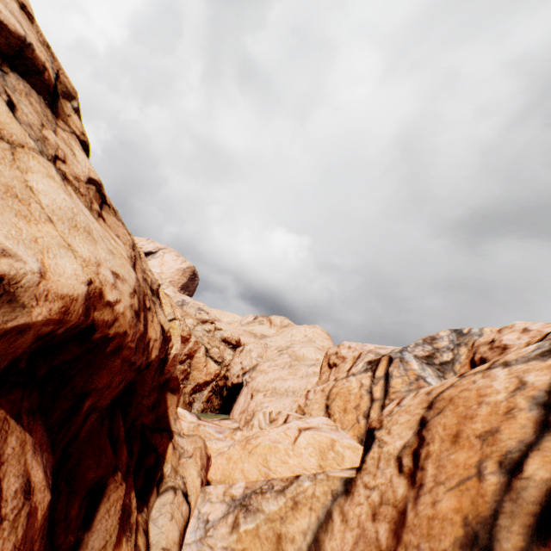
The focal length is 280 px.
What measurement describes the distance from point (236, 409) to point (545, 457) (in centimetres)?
2659

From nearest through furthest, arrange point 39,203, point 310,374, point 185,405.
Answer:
point 39,203 → point 310,374 → point 185,405

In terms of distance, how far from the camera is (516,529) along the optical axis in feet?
13.9

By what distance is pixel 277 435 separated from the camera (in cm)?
1730

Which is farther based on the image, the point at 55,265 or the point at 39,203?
the point at 39,203

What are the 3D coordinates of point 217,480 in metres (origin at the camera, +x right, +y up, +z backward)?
(-3.23, -11.40, -15.29)

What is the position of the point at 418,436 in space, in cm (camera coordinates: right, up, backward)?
(451, -505, -866)

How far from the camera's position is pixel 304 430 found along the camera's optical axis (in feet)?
56.9

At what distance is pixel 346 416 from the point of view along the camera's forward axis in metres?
18.4

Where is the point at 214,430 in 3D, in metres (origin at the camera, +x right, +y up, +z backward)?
(-4.79, -12.19, -21.73)

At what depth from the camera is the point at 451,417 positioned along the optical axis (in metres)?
7.89

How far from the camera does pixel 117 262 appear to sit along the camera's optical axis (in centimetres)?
705

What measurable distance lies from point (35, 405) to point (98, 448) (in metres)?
2.71

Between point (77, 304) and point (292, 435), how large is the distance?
1621cm

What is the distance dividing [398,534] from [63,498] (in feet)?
24.3

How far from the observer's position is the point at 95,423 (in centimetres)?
688

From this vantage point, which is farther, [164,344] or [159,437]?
[159,437]

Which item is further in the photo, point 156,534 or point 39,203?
point 156,534

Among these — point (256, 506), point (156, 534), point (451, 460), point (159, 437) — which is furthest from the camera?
point (159, 437)

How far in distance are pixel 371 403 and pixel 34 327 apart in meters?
18.2

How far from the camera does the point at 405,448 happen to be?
8.73 m

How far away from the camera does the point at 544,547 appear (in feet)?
12.3

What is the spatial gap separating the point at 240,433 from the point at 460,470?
16.0 meters
